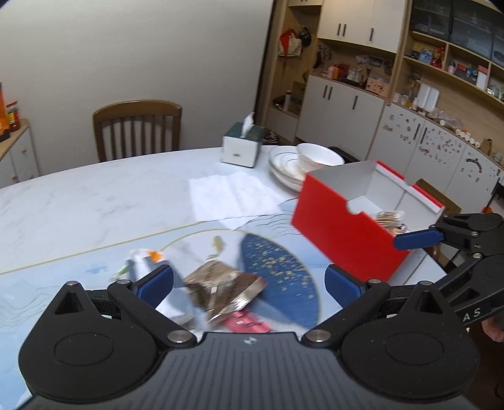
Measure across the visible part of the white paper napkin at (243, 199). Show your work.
Physical size ≈ 19.4 cm
Opposite edges: (191, 204), (282, 196)
Apparent size = sqrt((282 - 191)^2 + (204 - 196)^2) = 91 px
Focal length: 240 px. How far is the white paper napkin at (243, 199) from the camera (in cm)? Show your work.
Depth = focal length * physical size / apparent size = 240 * 19.4 / 91 = 51.2 cm
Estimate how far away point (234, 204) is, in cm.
45.8
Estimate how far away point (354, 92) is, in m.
1.920
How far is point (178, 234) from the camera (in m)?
0.373
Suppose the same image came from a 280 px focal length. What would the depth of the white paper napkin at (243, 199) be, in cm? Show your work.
Depth = focal length * physical size / apparent size = 280 * 19.4 / 91 = 59.7 cm
